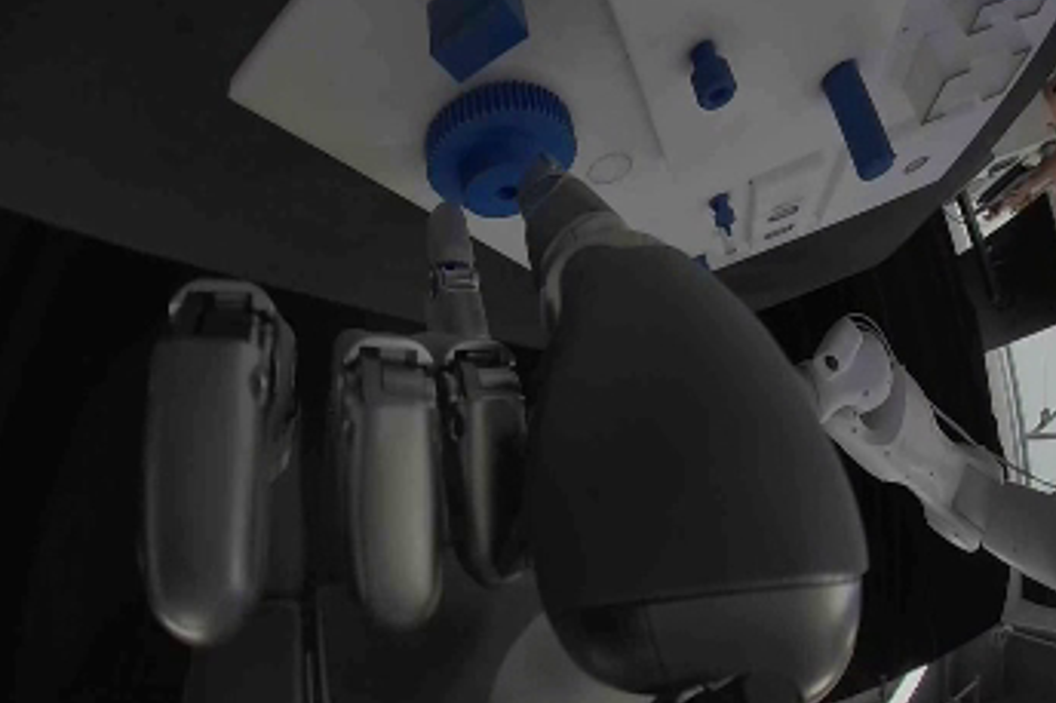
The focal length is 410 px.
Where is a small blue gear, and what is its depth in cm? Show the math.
Location: (477, 148)
Opposite edges: (441, 192), (556, 95)
Apparent size = √((556 − 441)² + (192 − 95)²) = 150 px
Actual size ≈ 5.4 cm
Distance from the camera = focal length × actual size ÷ apparent size = 410 × 5.4 ÷ 150 = 14.8 cm
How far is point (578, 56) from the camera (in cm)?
13.2
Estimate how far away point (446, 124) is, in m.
0.138
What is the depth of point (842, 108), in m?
0.126
